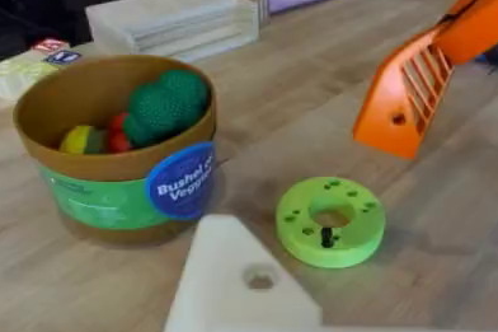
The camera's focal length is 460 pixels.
Question: I need the width of the lime-green disc at column 338, row 246. A rough figure will do.
Answer: 88 mm.

Question: camera to the bucket at column 98, row 182 distance pls
A rough figure will do.
Answer: 311 mm.

